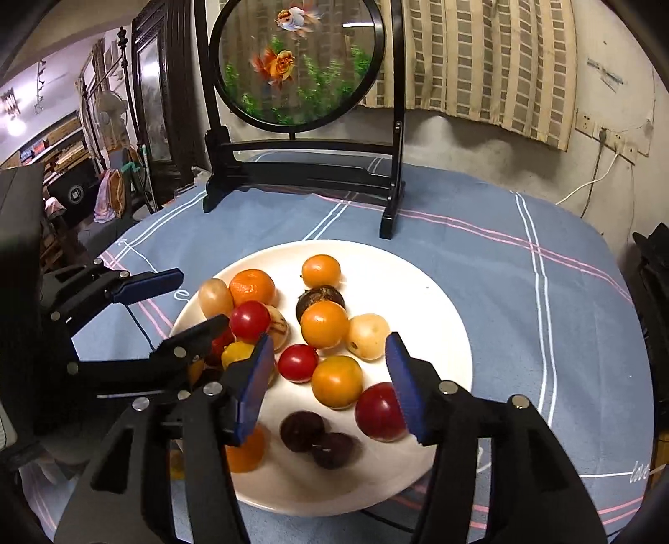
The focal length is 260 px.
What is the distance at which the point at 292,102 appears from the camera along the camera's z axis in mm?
328

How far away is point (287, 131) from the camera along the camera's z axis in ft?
1.190

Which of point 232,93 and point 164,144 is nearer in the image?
point 232,93

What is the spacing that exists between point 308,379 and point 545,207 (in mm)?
502

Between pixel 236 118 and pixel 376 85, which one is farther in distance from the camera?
pixel 236 118

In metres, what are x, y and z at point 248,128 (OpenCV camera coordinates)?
(-0.434, -0.754, 1.142)

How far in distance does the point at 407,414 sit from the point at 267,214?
363mm

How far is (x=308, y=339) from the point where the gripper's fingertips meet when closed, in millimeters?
60

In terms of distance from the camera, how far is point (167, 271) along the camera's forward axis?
0.520ft

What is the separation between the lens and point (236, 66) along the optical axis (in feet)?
0.988

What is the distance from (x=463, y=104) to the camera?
1.994 feet

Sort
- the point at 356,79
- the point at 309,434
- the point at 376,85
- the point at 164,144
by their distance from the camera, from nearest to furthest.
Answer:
the point at 309,434 → the point at 356,79 → the point at 376,85 → the point at 164,144

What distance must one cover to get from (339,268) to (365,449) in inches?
6.42

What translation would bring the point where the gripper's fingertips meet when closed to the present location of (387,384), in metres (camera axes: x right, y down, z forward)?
(0.036, 0.036, 0.024)

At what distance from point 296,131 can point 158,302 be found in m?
0.318

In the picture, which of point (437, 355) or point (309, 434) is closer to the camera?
point (309, 434)

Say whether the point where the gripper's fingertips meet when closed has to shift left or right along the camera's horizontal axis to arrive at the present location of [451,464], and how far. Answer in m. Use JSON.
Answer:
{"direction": "right", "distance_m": 0.028}

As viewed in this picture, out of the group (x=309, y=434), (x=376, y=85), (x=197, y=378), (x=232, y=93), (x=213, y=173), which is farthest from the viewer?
(x=376, y=85)

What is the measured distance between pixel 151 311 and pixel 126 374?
0.216 m

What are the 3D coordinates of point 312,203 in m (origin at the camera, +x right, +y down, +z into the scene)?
(-0.031, -0.114, 0.412)

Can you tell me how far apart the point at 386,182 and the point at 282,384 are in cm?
30.7

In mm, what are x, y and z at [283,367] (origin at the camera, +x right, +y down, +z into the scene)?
(-36, 71, 183)

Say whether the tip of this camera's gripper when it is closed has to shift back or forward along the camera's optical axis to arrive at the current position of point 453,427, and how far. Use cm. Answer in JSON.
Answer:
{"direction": "back", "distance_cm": 7.2}

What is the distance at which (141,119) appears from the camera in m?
1.169

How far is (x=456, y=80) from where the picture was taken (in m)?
0.564

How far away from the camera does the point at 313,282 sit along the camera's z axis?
0.243 m

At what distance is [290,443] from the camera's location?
141 millimetres
